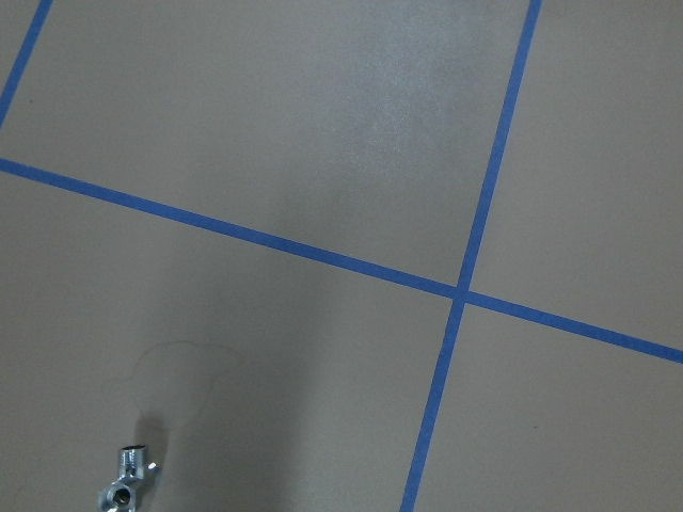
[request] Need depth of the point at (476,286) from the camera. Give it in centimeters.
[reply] 39.9 cm
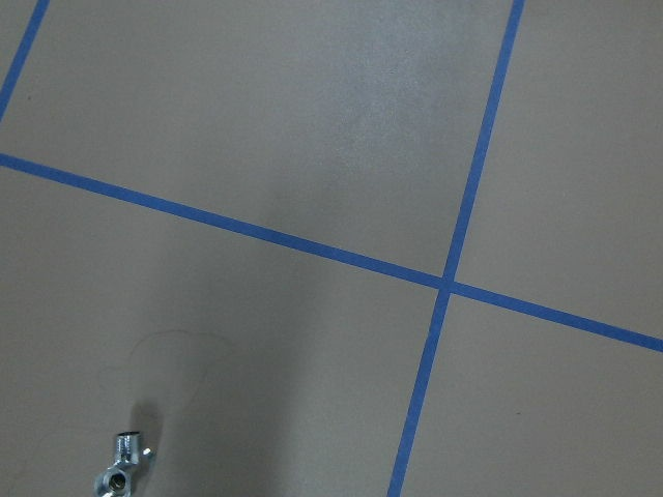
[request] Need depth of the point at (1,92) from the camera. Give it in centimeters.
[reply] 40.4 cm
